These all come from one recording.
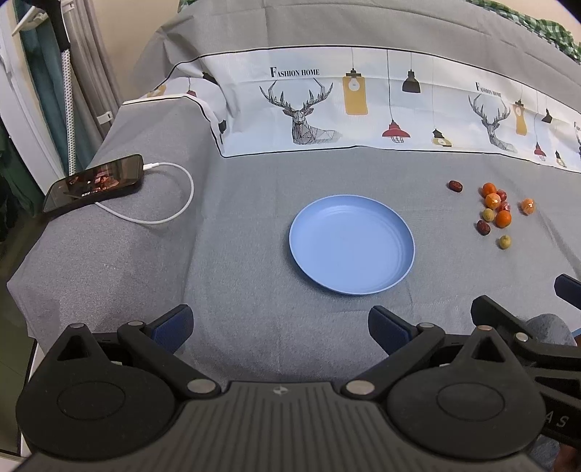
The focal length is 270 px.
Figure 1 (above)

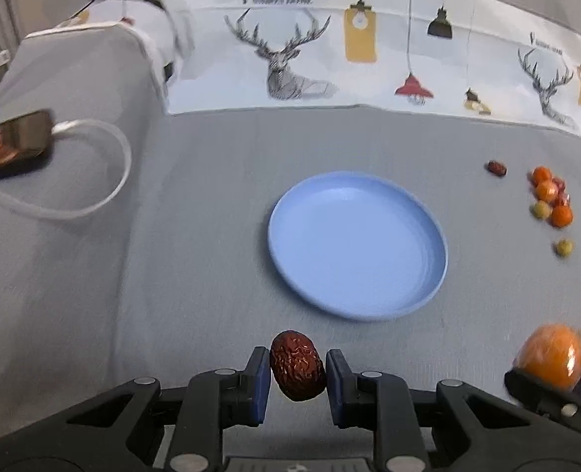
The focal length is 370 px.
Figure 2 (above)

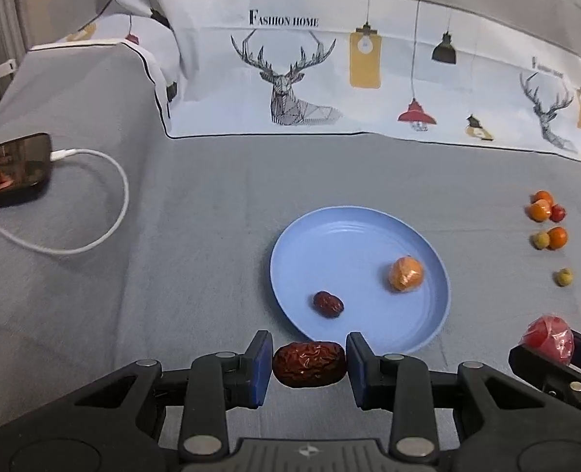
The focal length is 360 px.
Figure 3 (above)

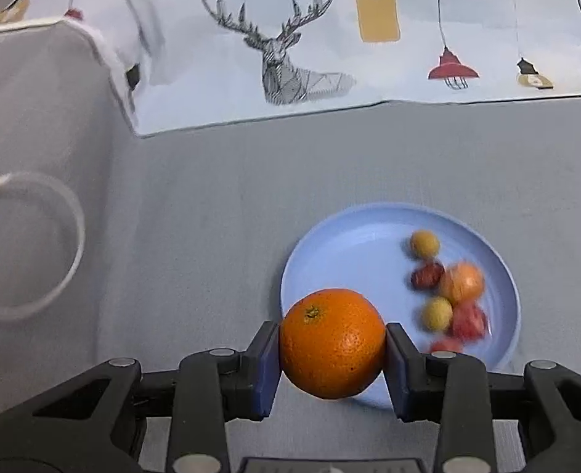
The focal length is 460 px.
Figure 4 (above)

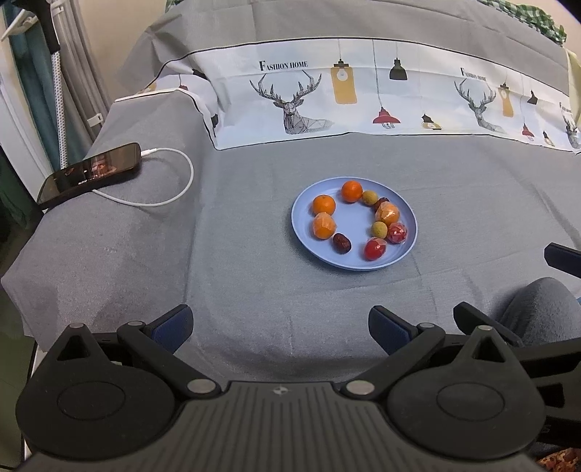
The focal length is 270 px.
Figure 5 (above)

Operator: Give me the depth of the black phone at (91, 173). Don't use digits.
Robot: Twenty-eight centimetres
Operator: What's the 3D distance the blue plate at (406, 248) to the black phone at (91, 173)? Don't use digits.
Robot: Forty-five centimetres
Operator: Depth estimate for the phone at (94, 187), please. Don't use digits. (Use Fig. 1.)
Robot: Twenty-nine centimetres
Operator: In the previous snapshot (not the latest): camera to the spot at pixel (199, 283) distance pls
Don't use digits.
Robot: Forty centimetres
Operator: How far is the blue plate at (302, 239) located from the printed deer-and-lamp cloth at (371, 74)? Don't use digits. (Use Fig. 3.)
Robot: Thirty-nine centimetres
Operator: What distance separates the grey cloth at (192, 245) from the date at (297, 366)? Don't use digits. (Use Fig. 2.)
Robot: Twenty-nine centimetres
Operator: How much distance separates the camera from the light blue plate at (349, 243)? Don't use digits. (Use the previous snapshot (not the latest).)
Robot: Forty-one centimetres
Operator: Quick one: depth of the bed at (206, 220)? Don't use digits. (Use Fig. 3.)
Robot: Forty-four centimetres
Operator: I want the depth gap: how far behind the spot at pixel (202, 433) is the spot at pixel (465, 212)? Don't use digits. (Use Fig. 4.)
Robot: Thirty-seven centimetres
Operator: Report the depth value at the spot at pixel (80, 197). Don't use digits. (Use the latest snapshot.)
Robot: Twenty-seven centimetres
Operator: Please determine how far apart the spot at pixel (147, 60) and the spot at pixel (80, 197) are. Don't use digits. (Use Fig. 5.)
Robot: Fifty-seven centimetres
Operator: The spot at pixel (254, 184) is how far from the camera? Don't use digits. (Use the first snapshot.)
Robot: Fifty-four centimetres
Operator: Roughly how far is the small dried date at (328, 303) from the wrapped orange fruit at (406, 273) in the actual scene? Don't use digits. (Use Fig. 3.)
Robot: Nine centimetres
